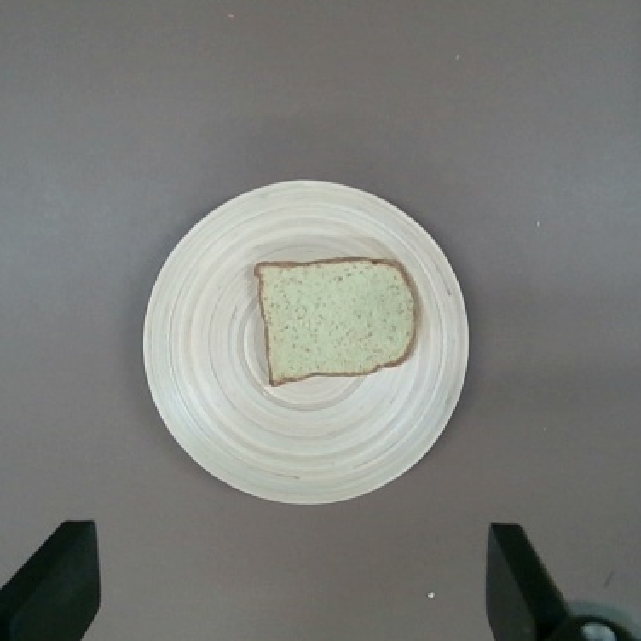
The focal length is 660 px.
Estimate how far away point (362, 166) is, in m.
0.65
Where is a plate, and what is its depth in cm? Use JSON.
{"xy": [319, 440], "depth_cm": 64.9}
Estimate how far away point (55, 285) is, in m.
0.64
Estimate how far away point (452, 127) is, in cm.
64.5
